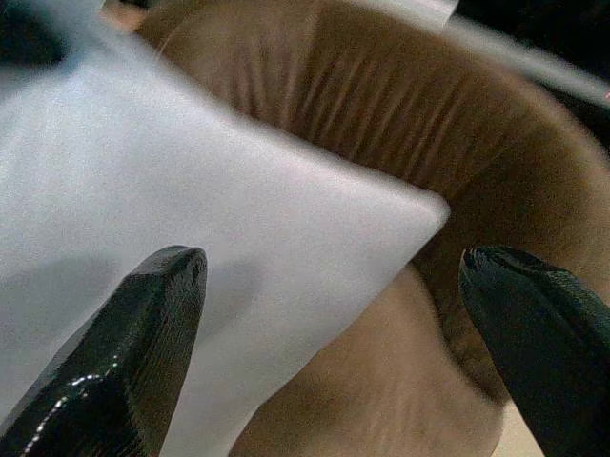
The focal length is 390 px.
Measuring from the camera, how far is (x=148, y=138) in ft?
0.508

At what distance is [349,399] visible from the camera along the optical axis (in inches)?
18.65

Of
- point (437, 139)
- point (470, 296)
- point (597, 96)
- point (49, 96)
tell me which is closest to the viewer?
point (470, 296)

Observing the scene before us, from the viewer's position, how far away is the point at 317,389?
0.466 meters

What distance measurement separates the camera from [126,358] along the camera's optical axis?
0.198 ft

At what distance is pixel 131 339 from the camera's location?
0.205 feet

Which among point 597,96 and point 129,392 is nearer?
point 129,392

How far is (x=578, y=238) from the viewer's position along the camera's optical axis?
51.8cm

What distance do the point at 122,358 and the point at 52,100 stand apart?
0.420ft

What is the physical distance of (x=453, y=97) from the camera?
0.699m

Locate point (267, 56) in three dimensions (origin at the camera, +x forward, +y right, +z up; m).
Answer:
(0.711, -0.067, 0.319)

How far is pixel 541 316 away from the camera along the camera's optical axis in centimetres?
7.3

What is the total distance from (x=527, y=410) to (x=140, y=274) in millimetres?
85

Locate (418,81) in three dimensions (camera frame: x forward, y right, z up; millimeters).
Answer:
(717, 217, 275)

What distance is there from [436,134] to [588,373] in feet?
2.289

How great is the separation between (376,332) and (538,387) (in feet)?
1.661

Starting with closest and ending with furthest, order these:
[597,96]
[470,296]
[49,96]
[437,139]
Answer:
[470,296] → [49,96] → [437,139] → [597,96]

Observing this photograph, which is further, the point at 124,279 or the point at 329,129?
the point at 329,129

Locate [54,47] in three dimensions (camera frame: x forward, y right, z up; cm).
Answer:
(14.2, -9.2, 6.7)

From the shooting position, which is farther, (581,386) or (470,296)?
(470,296)

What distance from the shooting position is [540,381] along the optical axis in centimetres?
7.5

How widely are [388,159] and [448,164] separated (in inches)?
4.32

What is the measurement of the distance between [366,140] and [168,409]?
712 mm
